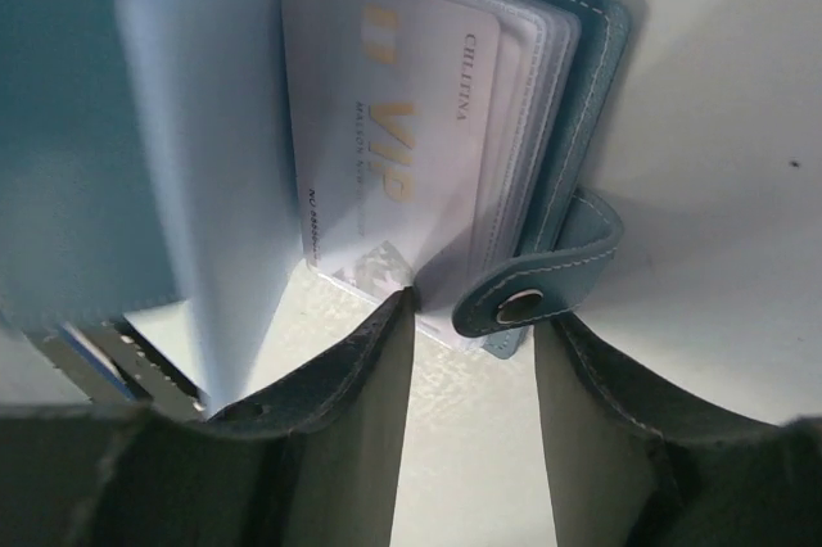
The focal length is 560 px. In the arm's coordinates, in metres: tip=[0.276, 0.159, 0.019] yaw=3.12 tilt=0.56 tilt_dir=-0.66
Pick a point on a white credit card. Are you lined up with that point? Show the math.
White credit card: pixel (388, 46)
Spot straight below the gripper: (472, 301)
Error right in the picture: about -0.014 m
Error up in the picture: about 0.067 m
Picture right, in the arm's axes = (cos(yaw), sin(yaw)) = (cos(3.12), sin(3.12)) = (-1.000, 0.022)
Picture up, in the arm's axes = (-sin(yaw), cos(yaw)) = (-0.022, -1.000)
Move = error right * picture right + error up * picture up = -0.014 * (-1.000, 0.022) + 0.067 * (-0.022, -1.000) = (0.013, -0.067) m
New position = tip + move = (0.276, 0.159) + (0.013, -0.067) = (0.289, 0.092) m
Distance to move = sqrt(0.013^2 + (-0.067)^2) = 0.068 m
Lined up (within 0.02 m)? 0.068 >= 0.02, so no
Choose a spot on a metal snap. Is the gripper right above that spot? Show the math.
Metal snap: pixel (520, 303)
Spot straight below the gripper: (472, 301)
Error right in the picture: about 0.021 m
Error up in the picture: about 0.018 m
Picture right, in the arm's axes = (cos(yaw), sin(yaw)) = (cos(3.12), sin(3.12)) = (-1.000, 0.022)
Picture up, in the arm's axes = (-sin(yaw), cos(yaw)) = (-0.022, -1.000)
Move = error right * picture right + error up * picture up = 0.021 * (-1.000, 0.022) + 0.018 * (-0.022, -1.000) = (-0.021, -0.018) m
New position = tip + move = (0.276, 0.159) + (-0.021, -0.018) = (0.255, 0.141) m
Distance to move = sqrt((-0.021)^2 + (-0.018)^2) = 0.028 m
Lined up (within 0.02 m)? 0.028 >= 0.02, so no
